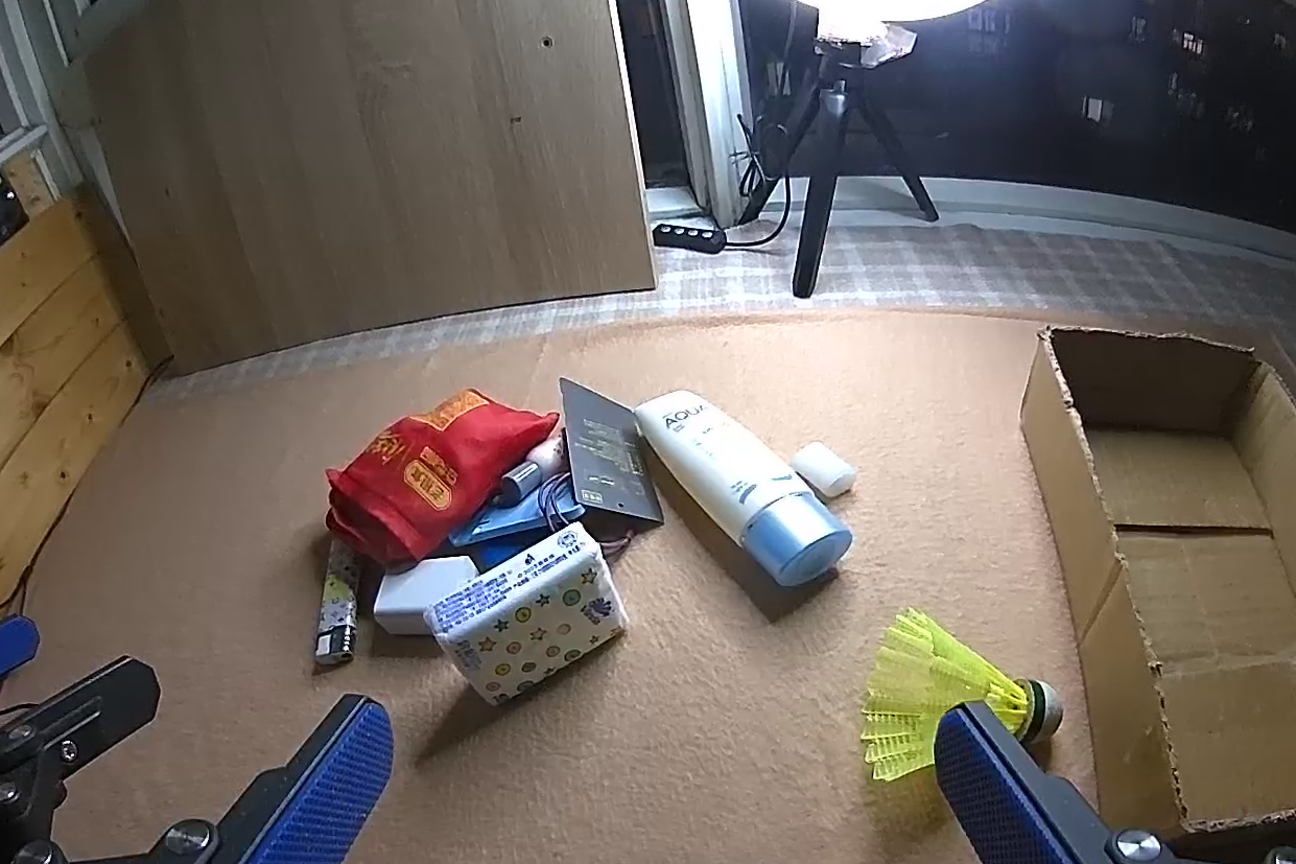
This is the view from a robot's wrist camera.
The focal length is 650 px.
gripper opening for the white sunscreen tube at pixel (758, 500) = 43 mm
d(the white sunscreen tube at pixel (758, 500), the cardboard box at pixel (1193, 613)) = 231 mm
